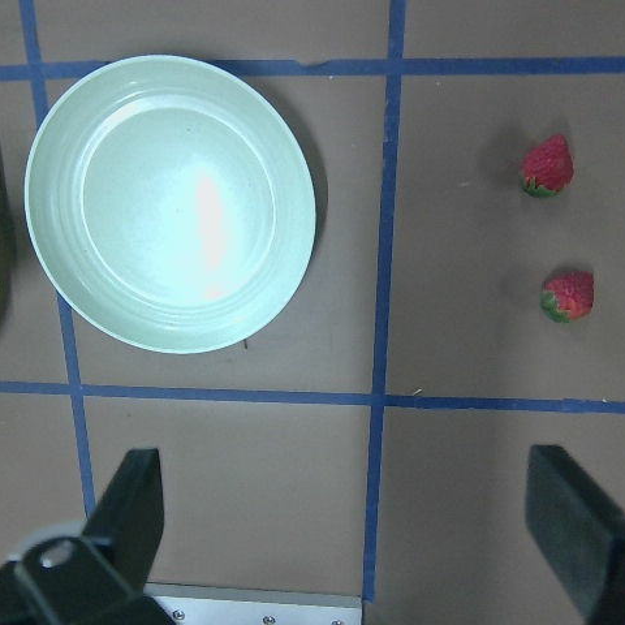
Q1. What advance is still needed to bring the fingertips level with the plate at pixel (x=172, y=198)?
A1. 27.5 centimeters

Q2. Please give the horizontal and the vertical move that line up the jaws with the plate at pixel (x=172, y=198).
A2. left by 10.5 centimeters, then up by 6.0 centimeters

